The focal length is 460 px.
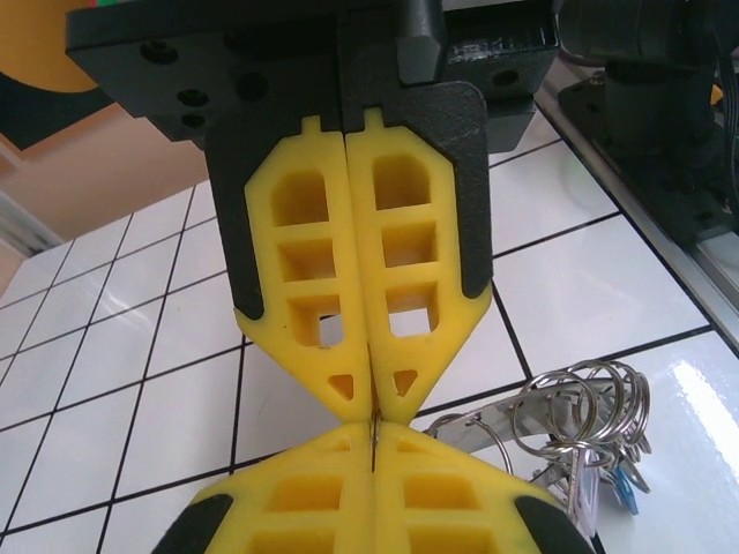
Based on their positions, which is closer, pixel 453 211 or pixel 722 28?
pixel 453 211

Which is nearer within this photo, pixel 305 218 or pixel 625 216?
pixel 305 218

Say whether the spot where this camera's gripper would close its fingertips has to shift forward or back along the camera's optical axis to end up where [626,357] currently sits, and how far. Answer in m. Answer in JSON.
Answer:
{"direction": "forward", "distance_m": 0.155}

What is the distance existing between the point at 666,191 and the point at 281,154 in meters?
0.304

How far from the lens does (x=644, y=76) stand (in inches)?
11.10

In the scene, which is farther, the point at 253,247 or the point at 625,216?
the point at 625,216

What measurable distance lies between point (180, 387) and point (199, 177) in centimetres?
39.4

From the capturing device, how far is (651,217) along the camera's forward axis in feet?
0.977

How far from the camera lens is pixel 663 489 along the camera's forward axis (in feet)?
0.675

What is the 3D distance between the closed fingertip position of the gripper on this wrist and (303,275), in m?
0.038

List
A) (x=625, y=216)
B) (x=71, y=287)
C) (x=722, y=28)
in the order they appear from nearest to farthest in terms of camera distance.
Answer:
(x=722, y=28) < (x=625, y=216) < (x=71, y=287)

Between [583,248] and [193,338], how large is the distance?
0.321m

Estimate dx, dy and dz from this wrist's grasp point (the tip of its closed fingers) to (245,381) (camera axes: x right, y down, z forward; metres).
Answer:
(-0.094, 0.043, 0.252)

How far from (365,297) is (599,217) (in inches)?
11.06

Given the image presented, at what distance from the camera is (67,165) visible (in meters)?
0.646

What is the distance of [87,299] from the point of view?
514 millimetres

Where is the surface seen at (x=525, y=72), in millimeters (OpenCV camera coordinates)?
(39, -51, 111)

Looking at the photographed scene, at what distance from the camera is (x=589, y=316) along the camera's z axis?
10.71 inches

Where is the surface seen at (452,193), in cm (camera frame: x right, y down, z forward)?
(1.6, -1.6, 8.5)

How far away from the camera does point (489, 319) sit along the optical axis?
29.8 cm

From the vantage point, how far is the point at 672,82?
0.906ft

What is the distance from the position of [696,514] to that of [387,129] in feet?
0.724

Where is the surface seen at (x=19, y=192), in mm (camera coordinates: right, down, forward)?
(-516, -130, 670)

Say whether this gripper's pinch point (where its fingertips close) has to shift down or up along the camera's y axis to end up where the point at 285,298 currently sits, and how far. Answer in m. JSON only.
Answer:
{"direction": "up", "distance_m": 0.031}

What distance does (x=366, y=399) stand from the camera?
3.61 inches

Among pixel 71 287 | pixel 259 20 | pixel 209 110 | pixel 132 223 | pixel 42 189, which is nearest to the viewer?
pixel 259 20

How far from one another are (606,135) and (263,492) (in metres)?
0.371
